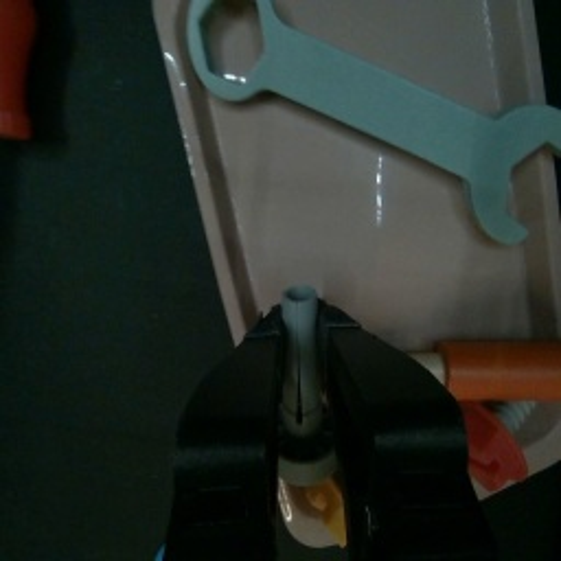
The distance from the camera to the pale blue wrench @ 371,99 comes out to 0.143 m.
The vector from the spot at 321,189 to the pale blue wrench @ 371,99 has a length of 0.035 m.
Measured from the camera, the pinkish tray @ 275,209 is 0.160 m away.
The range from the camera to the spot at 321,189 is 0.158 m.
